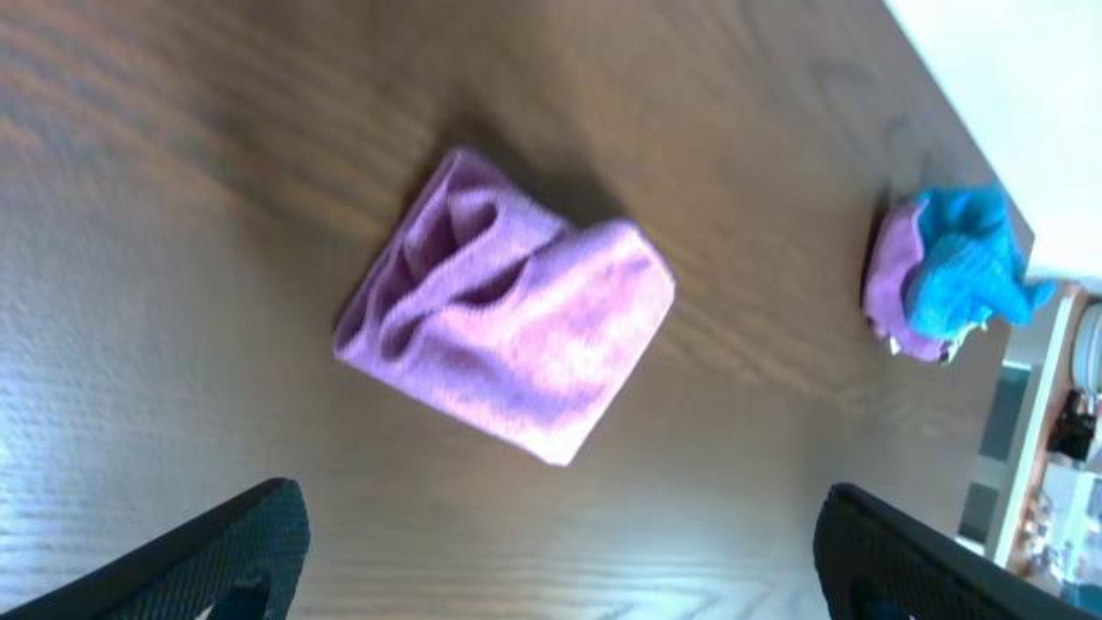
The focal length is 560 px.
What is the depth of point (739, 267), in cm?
41.2
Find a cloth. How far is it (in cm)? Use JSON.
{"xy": [510, 303], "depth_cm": 22.6}
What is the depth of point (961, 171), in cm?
64.2
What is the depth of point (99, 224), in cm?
19.0
